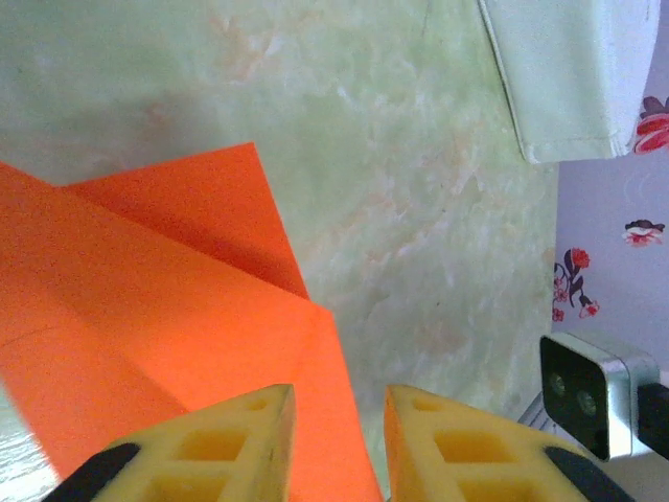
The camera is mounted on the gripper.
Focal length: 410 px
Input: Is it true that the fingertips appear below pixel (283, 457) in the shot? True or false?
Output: False.
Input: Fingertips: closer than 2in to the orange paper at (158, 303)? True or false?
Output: false
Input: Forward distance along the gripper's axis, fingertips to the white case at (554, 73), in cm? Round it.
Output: Looks like 32cm.
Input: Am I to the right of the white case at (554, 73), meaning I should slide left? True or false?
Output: false
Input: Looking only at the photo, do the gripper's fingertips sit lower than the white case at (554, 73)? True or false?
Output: True.
